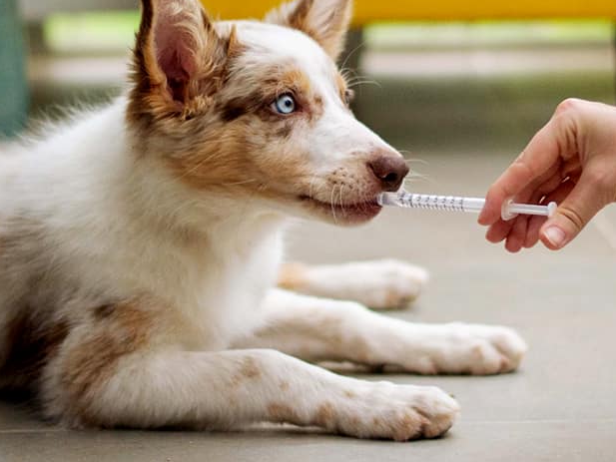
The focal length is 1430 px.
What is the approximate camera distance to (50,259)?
2284mm

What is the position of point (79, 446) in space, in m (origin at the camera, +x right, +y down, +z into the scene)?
(-0.34, 0.32, 2.14)

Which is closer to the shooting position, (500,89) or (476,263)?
(476,263)

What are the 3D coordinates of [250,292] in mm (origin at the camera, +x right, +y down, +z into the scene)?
(-96, 103, 2384)

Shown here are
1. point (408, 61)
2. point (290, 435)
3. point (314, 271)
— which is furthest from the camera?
point (408, 61)

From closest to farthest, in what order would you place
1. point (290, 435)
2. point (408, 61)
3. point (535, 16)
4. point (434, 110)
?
point (290, 435)
point (535, 16)
point (434, 110)
point (408, 61)

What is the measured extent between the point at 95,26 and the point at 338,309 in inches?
155

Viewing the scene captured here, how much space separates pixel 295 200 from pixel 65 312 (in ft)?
1.34

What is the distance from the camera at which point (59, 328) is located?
2239mm

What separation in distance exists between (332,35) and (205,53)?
0.36 meters

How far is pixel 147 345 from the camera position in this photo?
2194mm

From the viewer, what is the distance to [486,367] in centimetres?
242

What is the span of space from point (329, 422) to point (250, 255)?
0.36 m

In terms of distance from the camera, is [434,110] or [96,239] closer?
[96,239]

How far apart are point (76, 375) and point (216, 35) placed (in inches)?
21.9

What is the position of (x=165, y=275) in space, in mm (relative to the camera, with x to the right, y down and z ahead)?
(-224, 70, 2250)

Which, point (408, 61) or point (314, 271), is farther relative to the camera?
point (408, 61)

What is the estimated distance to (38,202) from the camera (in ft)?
7.76

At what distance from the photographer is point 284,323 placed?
2.46m

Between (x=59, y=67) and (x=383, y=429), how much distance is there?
140 inches

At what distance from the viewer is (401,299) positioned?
280 centimetres

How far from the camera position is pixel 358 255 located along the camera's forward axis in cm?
318

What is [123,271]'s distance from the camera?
2240 mm
